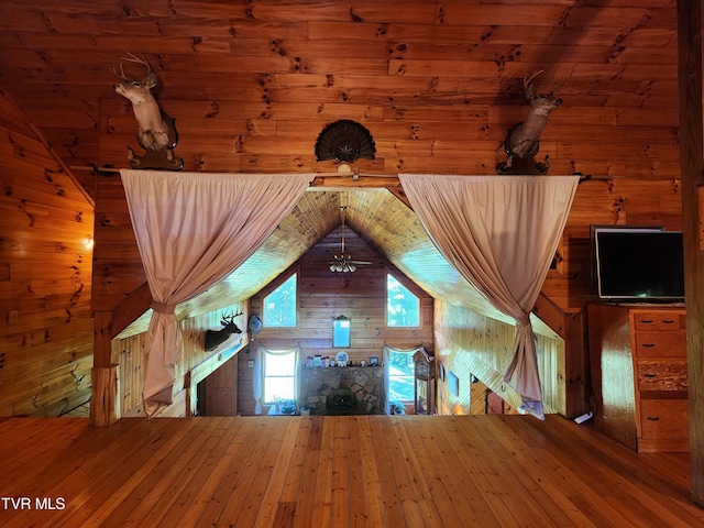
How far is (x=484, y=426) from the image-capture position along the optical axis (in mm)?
2348

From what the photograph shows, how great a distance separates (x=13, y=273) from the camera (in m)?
2.63

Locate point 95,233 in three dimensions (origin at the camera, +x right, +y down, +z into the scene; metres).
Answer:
(-1.92, -0.23, 2.37)

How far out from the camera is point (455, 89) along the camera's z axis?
223cm

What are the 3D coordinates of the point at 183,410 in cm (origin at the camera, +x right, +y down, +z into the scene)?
(-208, 181, 391)

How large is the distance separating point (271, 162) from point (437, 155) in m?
1.24

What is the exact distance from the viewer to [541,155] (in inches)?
95.7

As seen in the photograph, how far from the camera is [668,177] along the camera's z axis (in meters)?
2.48

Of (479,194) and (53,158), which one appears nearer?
(479,194)

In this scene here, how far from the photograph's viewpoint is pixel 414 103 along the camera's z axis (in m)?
2.33

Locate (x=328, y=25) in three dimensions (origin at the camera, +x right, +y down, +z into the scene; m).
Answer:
(-0.14, -1.44, 1.92)

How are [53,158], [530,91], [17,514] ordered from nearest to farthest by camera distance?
[17,514], [530,91], [53,158]

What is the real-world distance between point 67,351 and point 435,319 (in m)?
6.07

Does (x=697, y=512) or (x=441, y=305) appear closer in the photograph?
(x=697, y=512)

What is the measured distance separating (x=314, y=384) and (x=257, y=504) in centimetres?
593

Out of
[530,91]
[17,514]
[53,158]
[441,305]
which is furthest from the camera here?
[441,305]

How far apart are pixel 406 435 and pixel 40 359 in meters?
3.32

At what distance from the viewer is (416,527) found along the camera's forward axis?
141 cm

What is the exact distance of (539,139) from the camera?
7.83 feet

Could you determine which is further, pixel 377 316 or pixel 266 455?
pixel 377 316

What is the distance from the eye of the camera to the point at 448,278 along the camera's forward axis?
412 centimetres

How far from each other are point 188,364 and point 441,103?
404 cm

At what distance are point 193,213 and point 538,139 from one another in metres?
2.53
